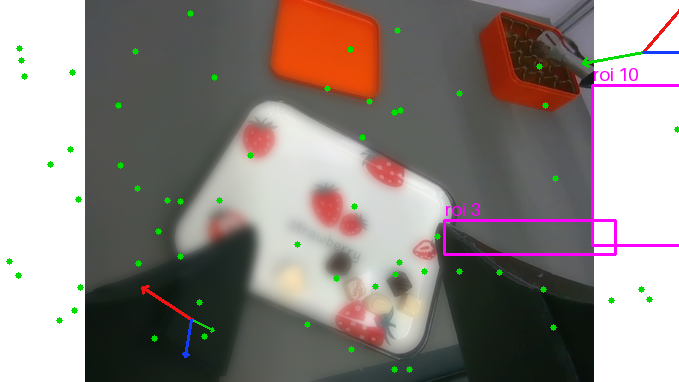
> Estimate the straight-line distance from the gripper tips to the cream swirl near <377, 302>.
0.290 metres
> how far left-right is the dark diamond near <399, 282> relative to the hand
0.075 metres right
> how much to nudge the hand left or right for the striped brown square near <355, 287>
0.013 metres right
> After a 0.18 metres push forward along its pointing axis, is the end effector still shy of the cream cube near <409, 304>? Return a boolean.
false
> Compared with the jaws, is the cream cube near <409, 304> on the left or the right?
right
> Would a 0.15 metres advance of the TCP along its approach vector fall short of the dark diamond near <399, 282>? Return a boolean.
false
